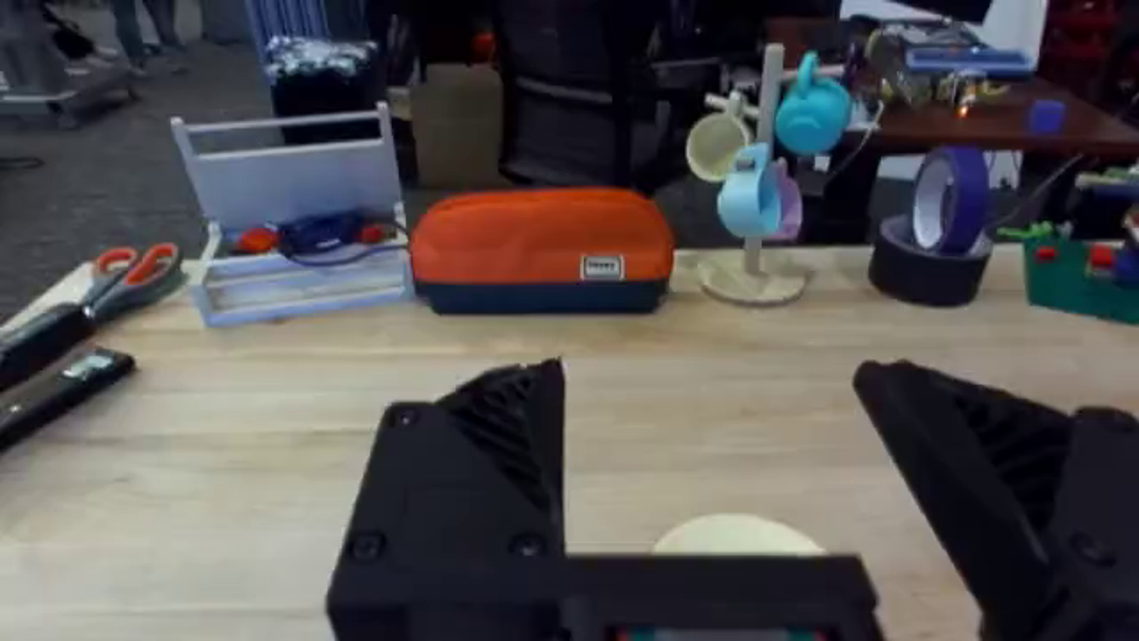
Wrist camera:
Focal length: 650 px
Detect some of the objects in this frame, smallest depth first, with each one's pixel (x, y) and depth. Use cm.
1. cream round disc: [723, 535], 36.5 cm
2. black box cutter: [25, 408], 46.2 cm
3. colored mug: [814, 114], 51.0 cm
4. colored mug: [748, 202], 52.8 cm
5. orange pencil case: [547, 250], 55.8 cm
6. colored mug: [714, 141], 56.4 cm
7. black tape roll: [908, 273], 57.6 cm
8. purple tape roll: [951, 186], 58.0 cm
9. scissors: [123, 278], 59.6 cm
10. green plastic bin: [1065, 283], 60.1 cm
11. white wooden caddy: [237, 193], 61.2 cm
12. black office chair: [586, 100], 186.2 cm

